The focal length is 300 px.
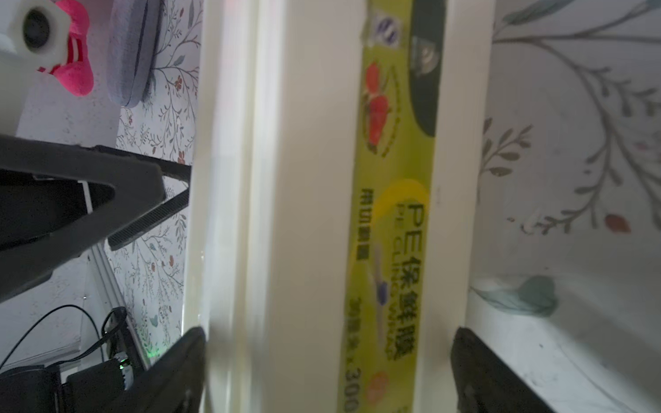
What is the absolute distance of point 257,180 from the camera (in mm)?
79

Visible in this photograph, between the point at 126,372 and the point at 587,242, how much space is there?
49.0cm

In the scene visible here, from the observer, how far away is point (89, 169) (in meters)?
0.103

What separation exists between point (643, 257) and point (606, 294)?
15 mm

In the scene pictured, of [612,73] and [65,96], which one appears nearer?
[612,73]

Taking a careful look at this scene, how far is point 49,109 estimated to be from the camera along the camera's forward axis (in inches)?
17.89

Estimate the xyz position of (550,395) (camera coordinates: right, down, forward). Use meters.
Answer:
(0.078, 0.062, 0.112)

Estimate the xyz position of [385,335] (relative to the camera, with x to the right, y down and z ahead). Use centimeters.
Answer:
(1.8, 3.8, 10.0)

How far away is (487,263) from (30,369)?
485 mm

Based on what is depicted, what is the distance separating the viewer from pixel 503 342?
120mm

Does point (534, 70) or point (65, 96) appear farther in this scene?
point (65, 96)

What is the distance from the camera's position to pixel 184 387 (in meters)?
0.086

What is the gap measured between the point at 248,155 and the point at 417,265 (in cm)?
6.6

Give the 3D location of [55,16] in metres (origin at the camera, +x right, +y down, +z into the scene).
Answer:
(-0.137, -0.088, 0.139)

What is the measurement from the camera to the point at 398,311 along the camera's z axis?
10.2cm

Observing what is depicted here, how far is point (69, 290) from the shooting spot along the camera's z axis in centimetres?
61.9

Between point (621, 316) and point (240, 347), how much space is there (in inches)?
4.60

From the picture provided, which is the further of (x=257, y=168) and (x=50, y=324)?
(x=50, y=324)

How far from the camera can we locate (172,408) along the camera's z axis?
0.267 ft

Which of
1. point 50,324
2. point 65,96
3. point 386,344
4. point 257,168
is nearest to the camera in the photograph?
point 257,168

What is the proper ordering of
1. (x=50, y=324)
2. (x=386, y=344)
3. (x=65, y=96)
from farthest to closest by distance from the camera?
(x=50, y=324) > (x=65, y=96) > (x=386, y=344)

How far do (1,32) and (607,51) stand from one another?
230 mm

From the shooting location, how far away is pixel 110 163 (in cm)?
10.6
